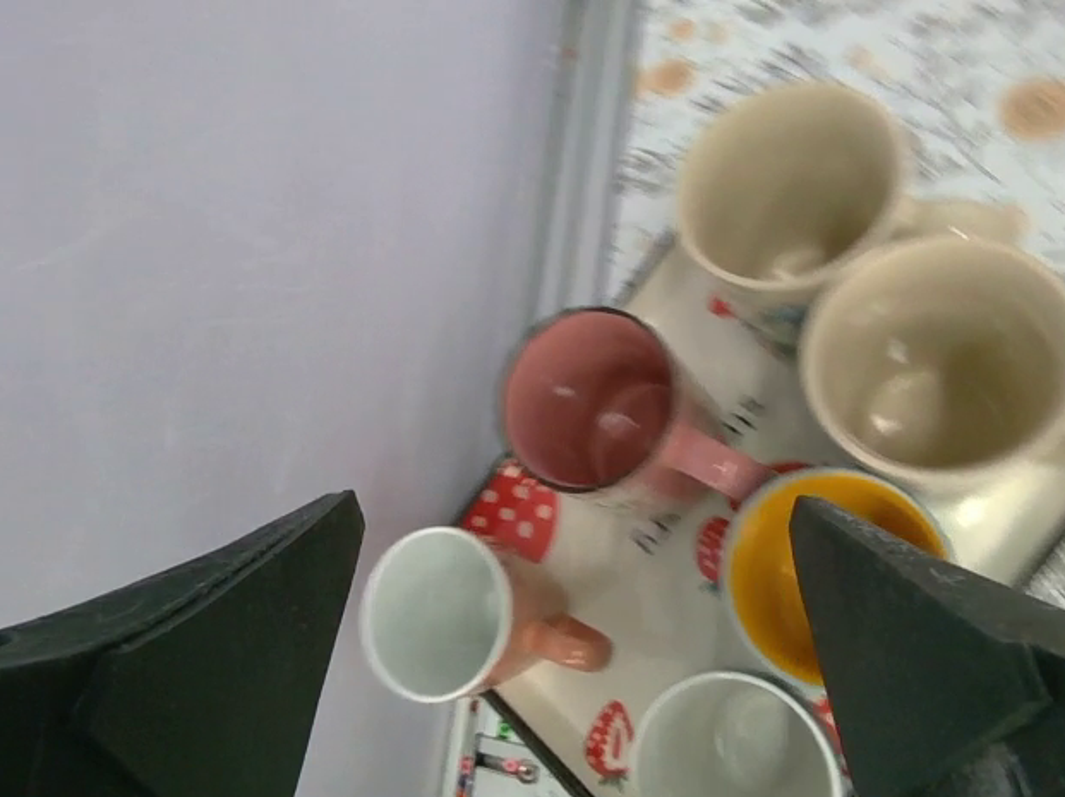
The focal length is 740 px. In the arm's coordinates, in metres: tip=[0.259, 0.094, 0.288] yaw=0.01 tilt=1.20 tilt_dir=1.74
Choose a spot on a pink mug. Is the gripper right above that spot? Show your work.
Pink mug: pixel (607, 419)
Going straight down, the gripper lands at: (731, 576)
Gap right in the picture ~ -0.085 m
Gap up in the picture ~ 0.099 m
Picture right, in the arm's axes = (cos(yaw), sin(yaw)) = (cos(0.01), sin(0.01)) = (1.000, 0.010)
Picture up, in the arm's axes = (-sin(yaw), cos(yaw)) = (-0.010, 1.000)
Move = gap right * picture right + gap up * picture up = -0.085 * (1.000, 0.010) + 0.099 * (-0.010, 1.000) = (-0.086, 0.098) m
Target = tip + move = (0.259, 0.094) + (-0.086, 0.098) = (0.173, 0.192) m
Length of the move = sqrt((-0.086)**2 + 0.098**2) = 0.130 m
Lined up (within 0.02 m)? 0.130 >= 0.02, so no
